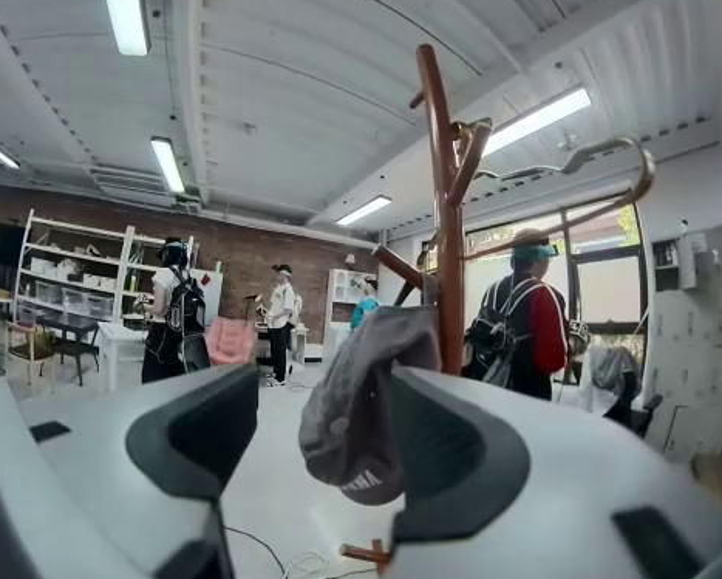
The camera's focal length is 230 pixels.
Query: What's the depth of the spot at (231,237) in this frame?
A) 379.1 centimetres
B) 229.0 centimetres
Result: A)
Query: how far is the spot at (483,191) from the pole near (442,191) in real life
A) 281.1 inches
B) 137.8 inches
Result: B)
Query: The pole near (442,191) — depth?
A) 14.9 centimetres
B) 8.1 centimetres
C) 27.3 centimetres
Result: C)
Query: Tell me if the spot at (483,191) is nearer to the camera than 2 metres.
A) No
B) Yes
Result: A)
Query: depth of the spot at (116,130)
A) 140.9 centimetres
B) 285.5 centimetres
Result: A)
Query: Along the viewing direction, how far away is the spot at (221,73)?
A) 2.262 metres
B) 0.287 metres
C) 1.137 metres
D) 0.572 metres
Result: C)
